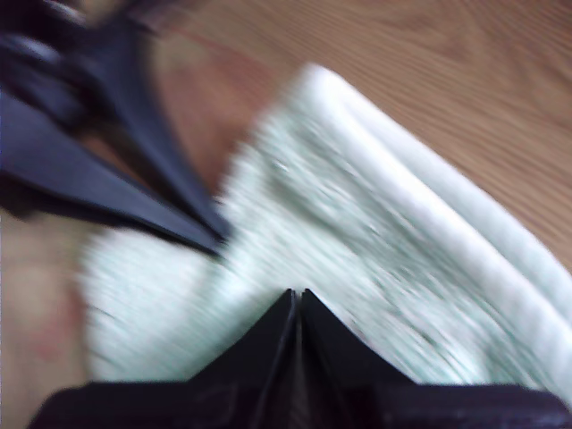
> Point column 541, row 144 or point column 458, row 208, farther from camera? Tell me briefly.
Point column 541, row 144 is further away.
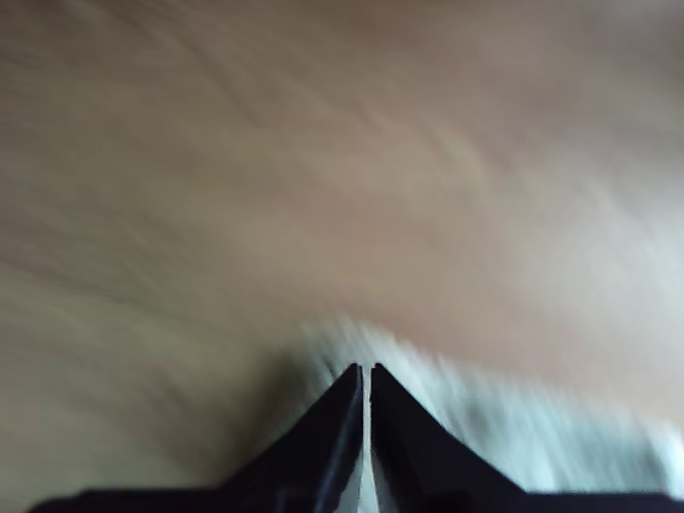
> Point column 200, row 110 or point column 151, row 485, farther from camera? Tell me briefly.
Point column 200, row 110 is further away.
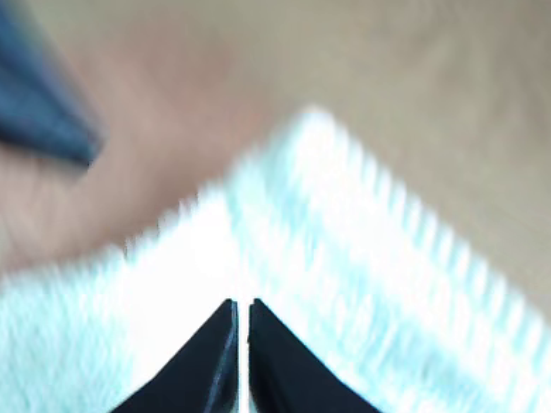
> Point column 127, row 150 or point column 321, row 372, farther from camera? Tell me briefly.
Point column 127, row 150 is further away.
